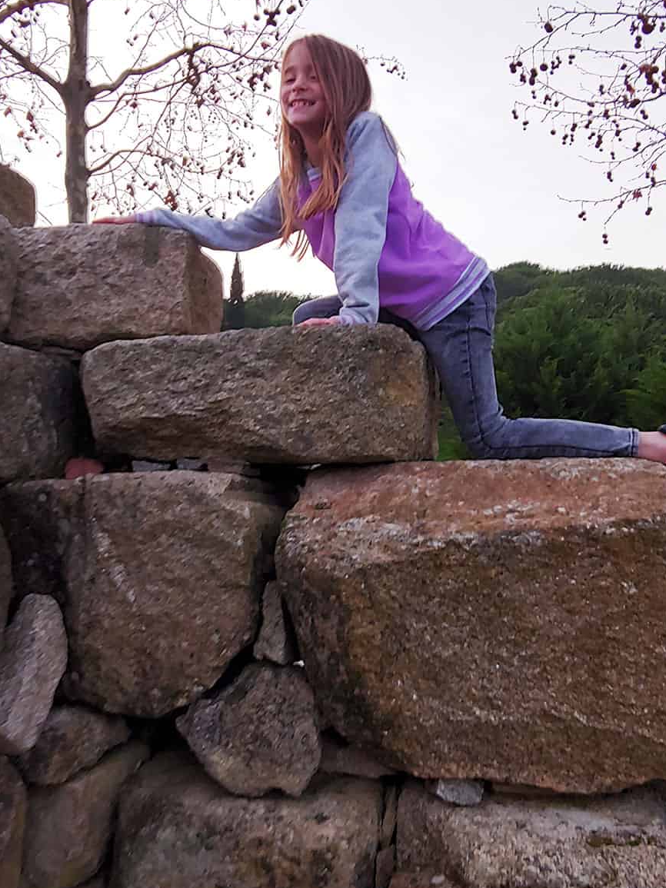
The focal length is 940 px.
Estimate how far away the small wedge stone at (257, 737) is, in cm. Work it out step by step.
Endpoints: (176, 729), (319, 729)
True size ≈ 29.7 cm
Size in the image = 319 − 176 = 143 px
Distance from the camera = focal length × true size ÷ size in the image = 940 × 29.7 ÷ 143 = 195.2 cm
